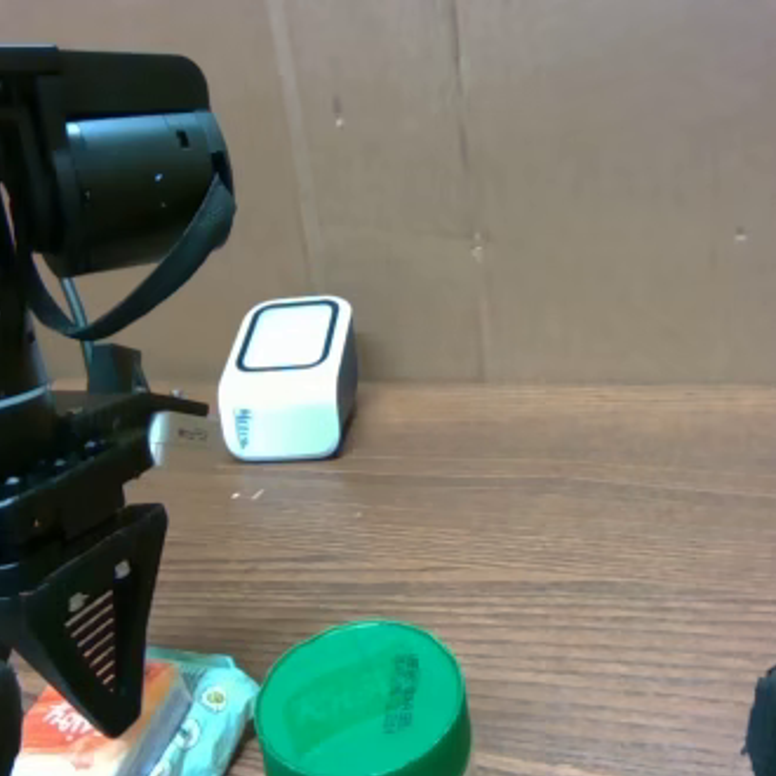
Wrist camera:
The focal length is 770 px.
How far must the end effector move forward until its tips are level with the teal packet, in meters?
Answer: 0.142
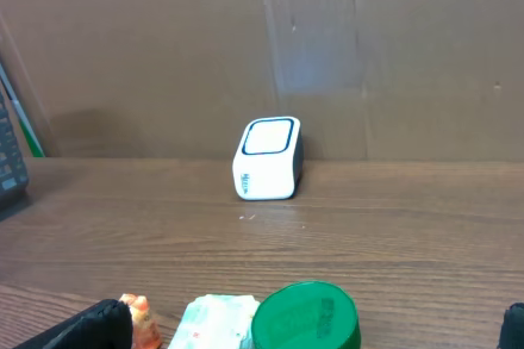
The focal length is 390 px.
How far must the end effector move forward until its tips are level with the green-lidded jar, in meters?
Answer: 0.096
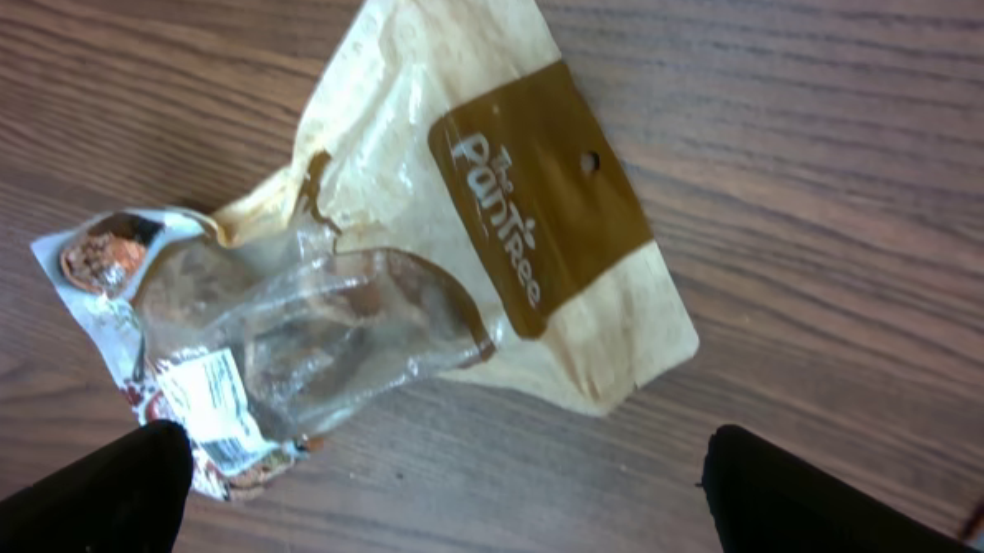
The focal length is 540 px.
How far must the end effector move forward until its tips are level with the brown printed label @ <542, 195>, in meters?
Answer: 0.082
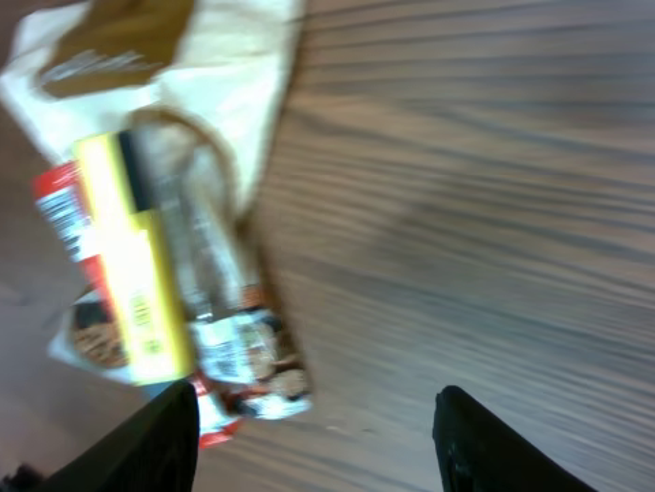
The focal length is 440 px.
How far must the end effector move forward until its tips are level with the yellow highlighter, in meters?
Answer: 0.093
